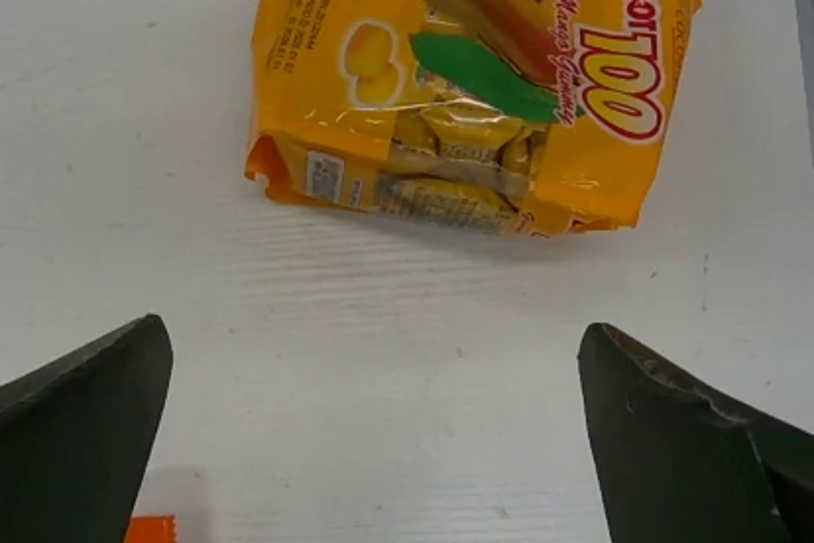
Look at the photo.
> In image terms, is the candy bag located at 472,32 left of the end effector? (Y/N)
N
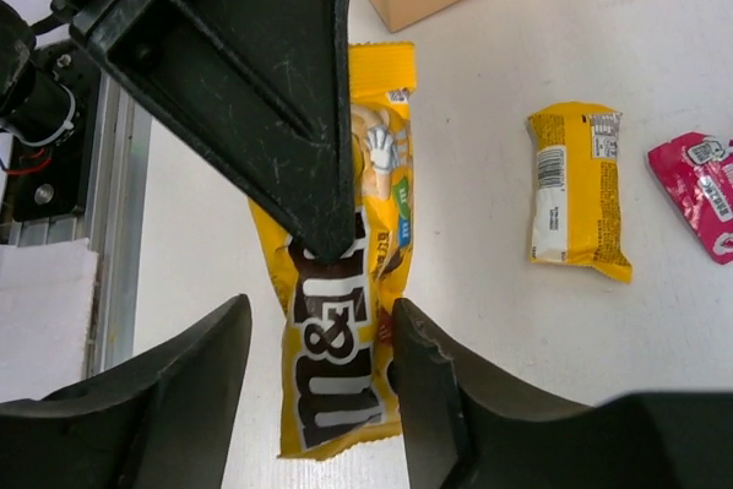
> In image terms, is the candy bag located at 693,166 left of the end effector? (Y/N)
N
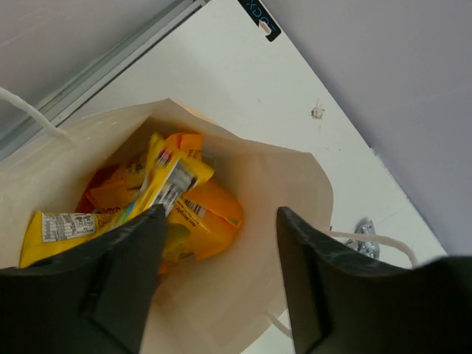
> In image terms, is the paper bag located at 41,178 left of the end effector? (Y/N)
Y
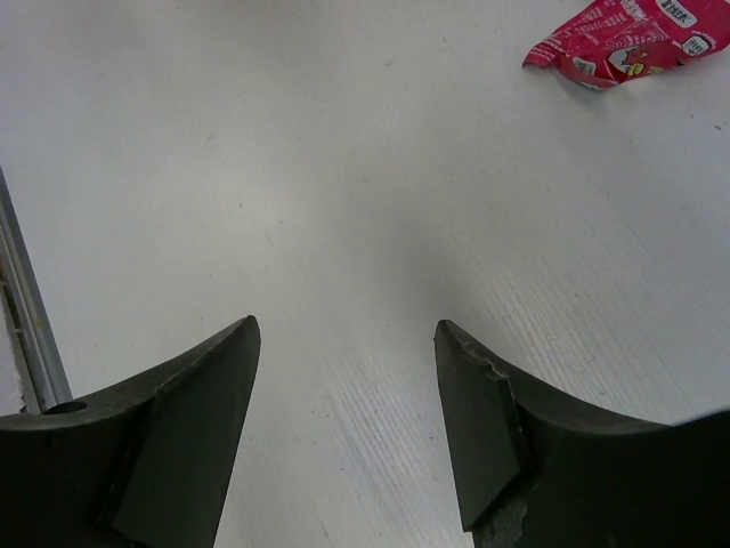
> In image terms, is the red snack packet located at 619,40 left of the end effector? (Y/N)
N
